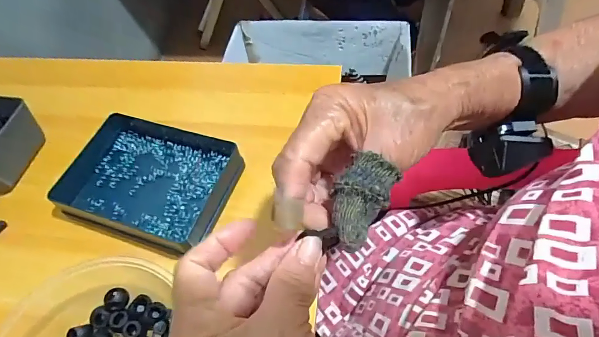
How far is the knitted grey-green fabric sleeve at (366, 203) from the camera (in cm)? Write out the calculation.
Edge pixels: (394, 165), (342, 246)
Actual size ≈ 5.5 cm
Size in pixels = √((394 - 342)² + (246 - 165)²) = 96 px
Focal length ≈ 380 px
Distance = focal length · actual size / size in pixels = 380 · 5.5 / 96 = 21.8 cm
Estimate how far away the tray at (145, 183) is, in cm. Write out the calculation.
Edge pixels: (79, 153), (226, 204)
Actual size ≈ 15.0 cm
Size in pixels = √((226 - 79)² + (204 - 153)²) = 156 px
Distance = focal length · actual size / size in pixels = 380 · 15.0 / 156 = 36.5 cm
